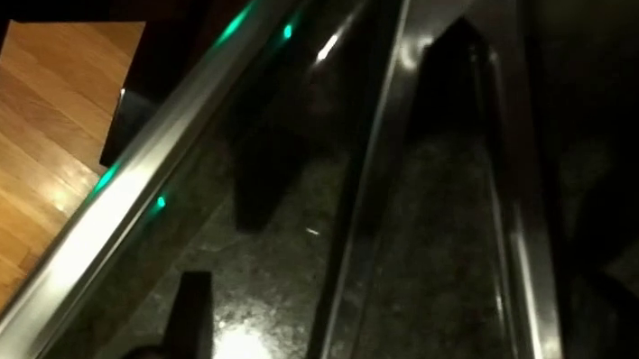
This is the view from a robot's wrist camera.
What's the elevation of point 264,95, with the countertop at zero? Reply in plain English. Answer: Its height is 0.0 centimetres.
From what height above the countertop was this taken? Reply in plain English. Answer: The camera is at 17.3 centimetres.
